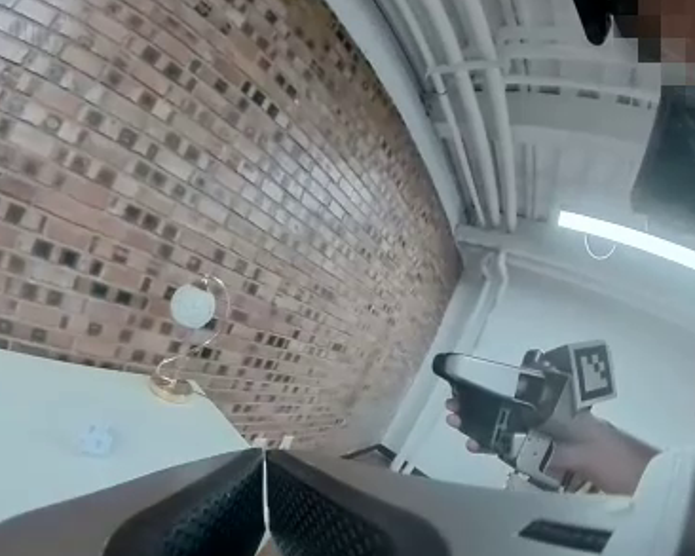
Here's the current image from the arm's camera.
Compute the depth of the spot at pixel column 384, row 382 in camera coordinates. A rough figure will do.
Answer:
approx. 2.59 metres
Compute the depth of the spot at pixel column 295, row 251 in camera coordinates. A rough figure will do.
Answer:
approx. 1.21 metres
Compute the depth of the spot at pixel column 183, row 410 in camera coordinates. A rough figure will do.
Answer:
approx. 0.70 metres
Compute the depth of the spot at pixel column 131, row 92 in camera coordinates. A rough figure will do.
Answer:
approx. 0.55 metres
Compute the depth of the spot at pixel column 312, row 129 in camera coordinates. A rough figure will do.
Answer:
approx. 1.11 metres
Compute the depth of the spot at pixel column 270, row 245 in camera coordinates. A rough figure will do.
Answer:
approx. 1.09 metres
